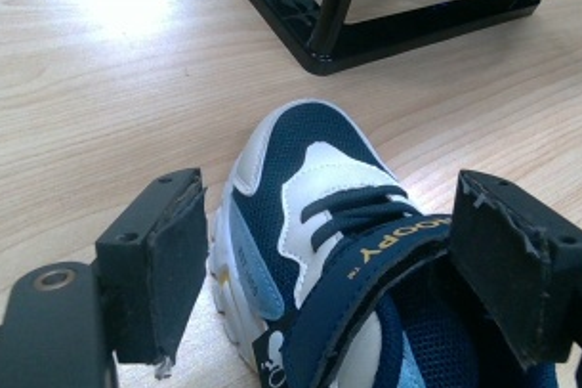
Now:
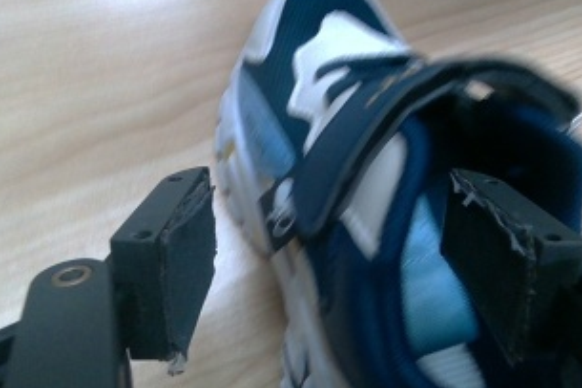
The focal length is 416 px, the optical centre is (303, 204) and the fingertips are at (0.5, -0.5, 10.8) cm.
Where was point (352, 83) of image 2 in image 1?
[334, 232]
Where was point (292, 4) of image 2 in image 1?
[278, 135]
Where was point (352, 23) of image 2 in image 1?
[333, 155]
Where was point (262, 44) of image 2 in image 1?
[250, 180]
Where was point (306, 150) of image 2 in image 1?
[295, 298]
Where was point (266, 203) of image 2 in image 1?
[260, 348]
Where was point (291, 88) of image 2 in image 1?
[280, 225]
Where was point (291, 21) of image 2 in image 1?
[277, 154]
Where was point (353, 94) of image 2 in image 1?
[337, 250]
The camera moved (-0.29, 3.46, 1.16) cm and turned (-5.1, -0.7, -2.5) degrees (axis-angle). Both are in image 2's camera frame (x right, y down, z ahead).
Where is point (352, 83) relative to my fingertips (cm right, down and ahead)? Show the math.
Same point in image 1: (334, 232)
Lens distortion: small
Without the rotation = (334, 232) rotated by (5.1, 0.7, 2.5) degrees = (339, 196)
Shift in y = 196 - 83 = 113 px
Pixels from centre = 196 - 204 = -8 px
Depth = (focal length * move down - pixels from centre * move ahead) / shift = (416 * 3.46 - (-8) * 1.16) / 113 = (1439.36 - (-9.28)) / 113 = 1448.64 / 113 = 12.8 cm
Right of the camera = (x - centre x) * depth / focal length = (352 - 303) * 12.8 / 416 = 1.5 cm
Down from the camera = (y - centre y) * depth / focal length = (83 - 204) * 12.8 / 416 = -3.7 cm
From the fingertips = (right, down, depth) - fingertips = (1.5, -3.7, 12.8) - (0.5, -0.5, 10.8) = (1.0, -3.2, 2.0) cm
Would closing now pinch that exact spot? no
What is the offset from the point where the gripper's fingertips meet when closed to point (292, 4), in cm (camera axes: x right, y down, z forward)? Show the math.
Same point in image 1: (278, 135)
Lens distortion: small
Without the rotation = (278, 135) rotated by (5.1, 0.7, 2.5) degrees = (287, 95)
Shift in y = 95 - 4 = 91 px
Pixels from centre = 95 - 204 = -109 px
Depth = (focal length * move down - pixels from centre * move ahead) / shift = (416 * 3.46 - (-109) * 1.16) / 91 = (1439.36 - (-126.44)) / 91 = 1565.8 / 91 = 17.2 cm
Right of the camera = (x - centre x) * depth / focal length = (292 - 303) * 17.2 / 416 = -0.5 cm
Down from the camera = (y - centre y) * depth / focal length = (4 - 204) * 17.2 / 416 = -8.3 cm
From the fingertips = (right, down, depth) - fingertips = (-0.5, -8.3, 17.2) - (0.5, -0.5, 10.8) = (-1.0, -7.8, 6.4) cm
Would closing now pinch that exact spot? no
